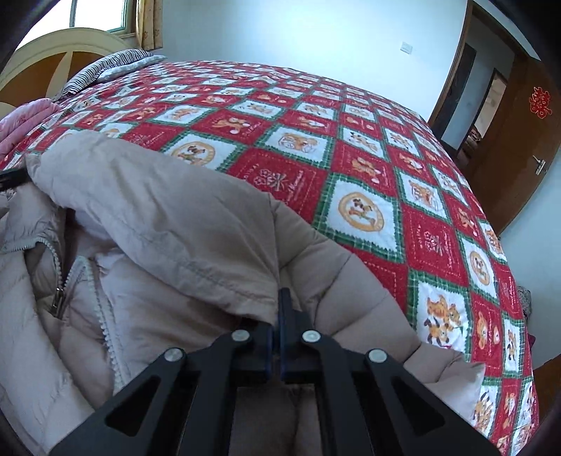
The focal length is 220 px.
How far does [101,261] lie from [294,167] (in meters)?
0.204

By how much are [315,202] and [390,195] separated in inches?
4.26

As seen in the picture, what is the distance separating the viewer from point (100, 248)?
0.351ft

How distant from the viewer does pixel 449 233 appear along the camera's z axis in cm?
20.6

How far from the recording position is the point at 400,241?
0.185 meters

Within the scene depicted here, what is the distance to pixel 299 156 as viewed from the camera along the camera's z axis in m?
0.244

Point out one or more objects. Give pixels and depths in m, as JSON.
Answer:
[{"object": "pale zipper", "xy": [94, 291], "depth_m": 0.094}]

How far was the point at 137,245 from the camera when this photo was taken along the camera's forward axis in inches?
3.74

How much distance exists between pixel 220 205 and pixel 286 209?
0.051 meters

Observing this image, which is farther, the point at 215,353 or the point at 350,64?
the point at 350,64

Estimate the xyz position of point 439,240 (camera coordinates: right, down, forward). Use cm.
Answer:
(19.3, 0.1, 19.6)

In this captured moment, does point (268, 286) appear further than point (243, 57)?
No

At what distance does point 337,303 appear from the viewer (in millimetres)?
118

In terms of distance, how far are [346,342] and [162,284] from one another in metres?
0.101

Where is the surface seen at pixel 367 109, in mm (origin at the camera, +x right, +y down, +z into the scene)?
(254, -355, 467)

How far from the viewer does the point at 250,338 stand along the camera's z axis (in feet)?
0.248

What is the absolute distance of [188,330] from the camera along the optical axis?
0.089 meters

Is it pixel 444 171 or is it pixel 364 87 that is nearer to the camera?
pixel 444 171
